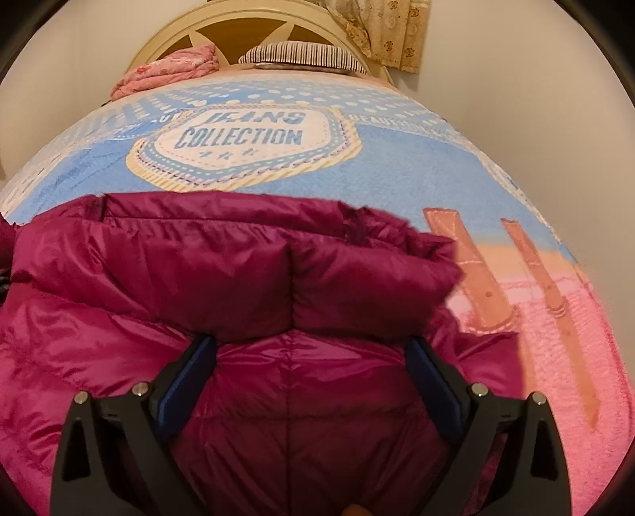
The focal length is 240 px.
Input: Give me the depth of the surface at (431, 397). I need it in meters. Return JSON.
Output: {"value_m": 0.076}
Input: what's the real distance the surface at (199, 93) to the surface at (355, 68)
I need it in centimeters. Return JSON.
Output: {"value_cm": 86.3}
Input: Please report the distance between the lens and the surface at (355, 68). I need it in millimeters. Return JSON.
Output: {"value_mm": 896}
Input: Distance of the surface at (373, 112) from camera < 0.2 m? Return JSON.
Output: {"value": false}
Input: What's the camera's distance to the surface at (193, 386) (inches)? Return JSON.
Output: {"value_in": 3.1}
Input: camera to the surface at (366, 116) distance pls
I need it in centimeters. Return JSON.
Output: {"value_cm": 39.5}
